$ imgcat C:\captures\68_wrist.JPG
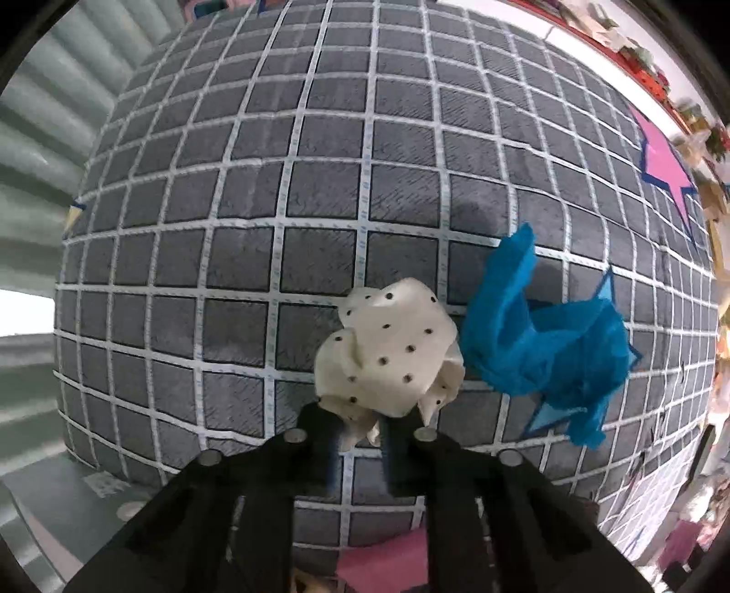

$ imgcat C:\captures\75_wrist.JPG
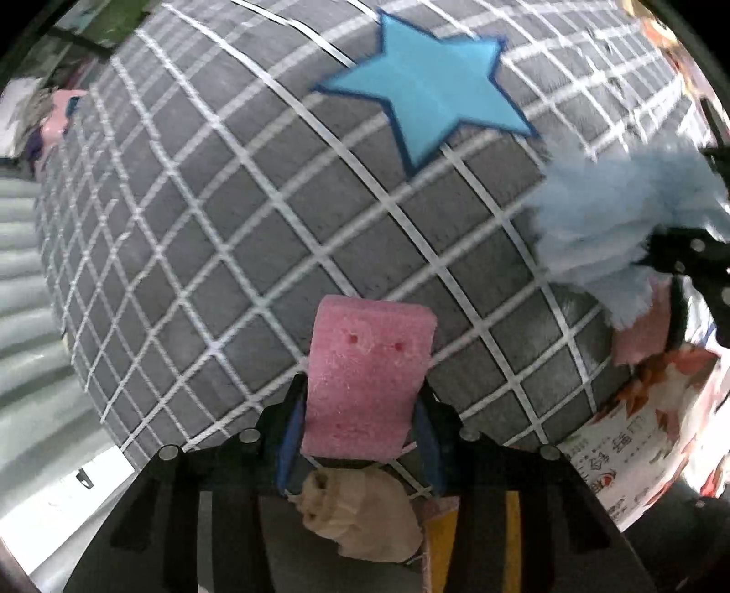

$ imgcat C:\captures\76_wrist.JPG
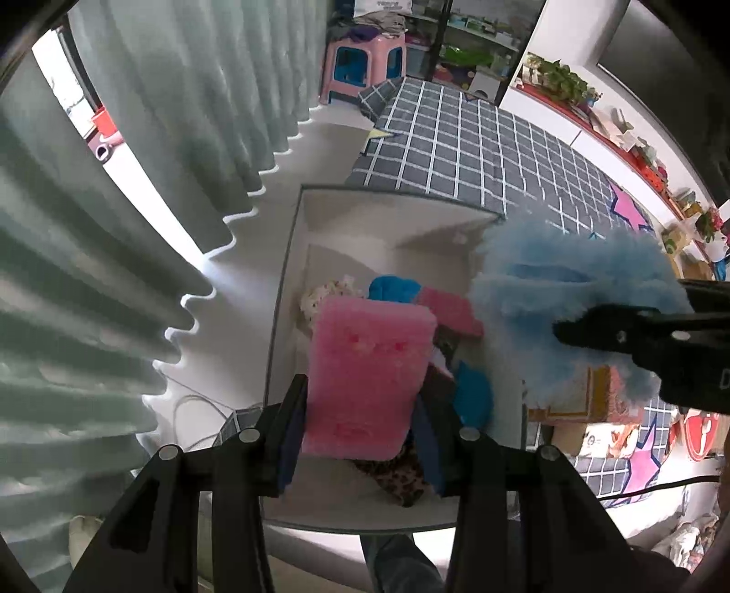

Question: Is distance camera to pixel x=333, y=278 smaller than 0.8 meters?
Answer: yep

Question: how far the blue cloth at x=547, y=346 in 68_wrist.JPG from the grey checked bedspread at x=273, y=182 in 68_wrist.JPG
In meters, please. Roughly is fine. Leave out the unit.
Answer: 0.16

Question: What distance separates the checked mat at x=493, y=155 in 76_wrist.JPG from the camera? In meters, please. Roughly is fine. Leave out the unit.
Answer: 0.40

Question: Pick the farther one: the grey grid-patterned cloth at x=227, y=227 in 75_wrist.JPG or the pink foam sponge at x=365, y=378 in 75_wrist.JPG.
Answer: grey grid-patterned cloth

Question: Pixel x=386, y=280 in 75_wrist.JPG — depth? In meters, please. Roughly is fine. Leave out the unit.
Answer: 0.13

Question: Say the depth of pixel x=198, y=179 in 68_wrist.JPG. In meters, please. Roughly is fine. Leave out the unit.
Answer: 0.14

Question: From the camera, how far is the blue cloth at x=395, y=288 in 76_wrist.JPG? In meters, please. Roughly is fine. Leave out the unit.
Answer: 0.22

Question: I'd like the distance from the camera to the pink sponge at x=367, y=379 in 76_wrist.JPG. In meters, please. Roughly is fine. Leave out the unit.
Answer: 0.10

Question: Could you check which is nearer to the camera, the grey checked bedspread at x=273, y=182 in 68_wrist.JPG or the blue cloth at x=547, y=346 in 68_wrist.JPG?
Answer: blue cloth

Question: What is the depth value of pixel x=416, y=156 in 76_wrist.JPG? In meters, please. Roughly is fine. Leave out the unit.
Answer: 0.37

